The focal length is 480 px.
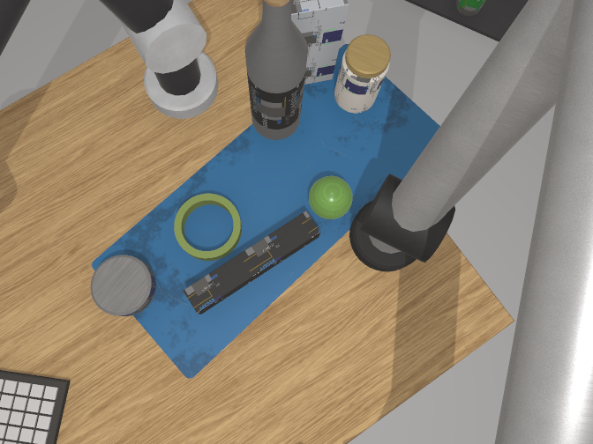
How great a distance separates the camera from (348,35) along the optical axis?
1697 mm

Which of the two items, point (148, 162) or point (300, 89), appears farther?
point (148, 162)

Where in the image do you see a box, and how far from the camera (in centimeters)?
[251,262], 66.3 centimeters

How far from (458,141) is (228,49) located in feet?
1.600

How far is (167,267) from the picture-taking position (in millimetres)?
698

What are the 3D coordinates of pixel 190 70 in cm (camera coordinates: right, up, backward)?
(-15.2, 21.6, -68.0)

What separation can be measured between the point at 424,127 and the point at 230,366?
468 millimetres

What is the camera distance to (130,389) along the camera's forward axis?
658 millimetres

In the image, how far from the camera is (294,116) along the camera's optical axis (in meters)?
0.695

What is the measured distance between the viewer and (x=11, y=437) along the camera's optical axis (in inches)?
24.45

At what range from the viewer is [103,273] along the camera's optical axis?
657 millimetres

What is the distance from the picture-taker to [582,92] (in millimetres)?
267

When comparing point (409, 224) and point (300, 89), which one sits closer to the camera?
point (409, 224)

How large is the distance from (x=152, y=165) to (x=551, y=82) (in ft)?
1.838

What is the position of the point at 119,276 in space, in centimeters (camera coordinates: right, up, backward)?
(-24.7, -7.6, -65.7)

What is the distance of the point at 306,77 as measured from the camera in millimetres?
752

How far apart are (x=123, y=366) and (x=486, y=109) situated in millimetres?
563

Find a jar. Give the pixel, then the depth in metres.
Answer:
[362, 73], 0.653 metres

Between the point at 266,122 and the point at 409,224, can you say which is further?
the point at 266,122

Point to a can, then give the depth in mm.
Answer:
(123, 285), 654 mm
